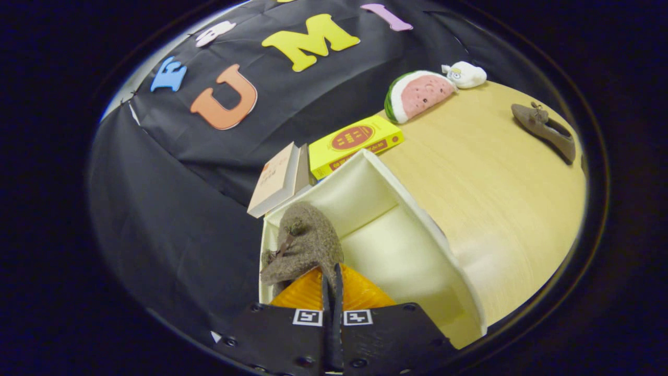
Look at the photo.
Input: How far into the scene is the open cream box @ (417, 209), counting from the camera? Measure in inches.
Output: 5.1 in
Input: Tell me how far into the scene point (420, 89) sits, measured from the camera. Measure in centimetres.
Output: 38.1 cm
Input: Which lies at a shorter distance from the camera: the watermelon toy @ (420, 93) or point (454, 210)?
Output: Point (454, 210)
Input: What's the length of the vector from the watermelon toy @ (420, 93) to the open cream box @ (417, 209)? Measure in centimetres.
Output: 48.2 cm
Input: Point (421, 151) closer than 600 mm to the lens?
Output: Yes
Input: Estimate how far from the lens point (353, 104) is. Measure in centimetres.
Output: 67.5 cm
